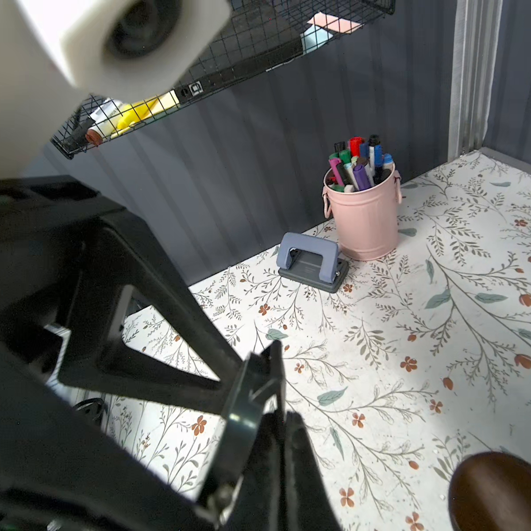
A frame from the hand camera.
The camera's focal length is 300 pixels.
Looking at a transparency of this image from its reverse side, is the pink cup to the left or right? left
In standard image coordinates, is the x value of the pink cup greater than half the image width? yes
